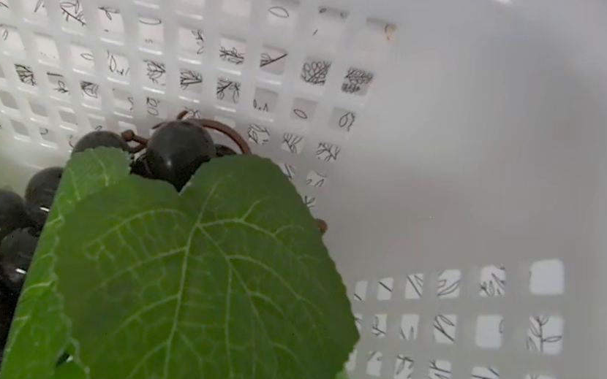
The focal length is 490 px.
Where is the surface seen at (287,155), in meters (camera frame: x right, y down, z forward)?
(-0.006, -0.010, 0.160)

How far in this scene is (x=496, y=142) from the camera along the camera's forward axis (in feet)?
0.408

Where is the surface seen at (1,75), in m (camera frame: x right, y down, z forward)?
(-0.096, -0.034, 0.142)

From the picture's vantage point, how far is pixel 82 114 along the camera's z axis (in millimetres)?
154

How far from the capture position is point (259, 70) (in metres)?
0.130

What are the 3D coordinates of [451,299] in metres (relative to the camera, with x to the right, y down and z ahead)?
(0.034, 0.025, 0.128)

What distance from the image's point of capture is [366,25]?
11.8 centimetres

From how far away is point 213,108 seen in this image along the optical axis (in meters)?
0.144

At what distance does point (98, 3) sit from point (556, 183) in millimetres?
109

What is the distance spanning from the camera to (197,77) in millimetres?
136

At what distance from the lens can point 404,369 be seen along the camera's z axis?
0.138 m

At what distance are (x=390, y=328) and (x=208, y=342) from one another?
0.074 meters

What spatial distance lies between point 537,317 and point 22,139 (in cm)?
16.8

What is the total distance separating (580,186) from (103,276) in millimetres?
90

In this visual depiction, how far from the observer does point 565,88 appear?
0.108 meters

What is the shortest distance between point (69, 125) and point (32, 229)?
40 mm

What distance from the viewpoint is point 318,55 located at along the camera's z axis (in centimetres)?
12.5
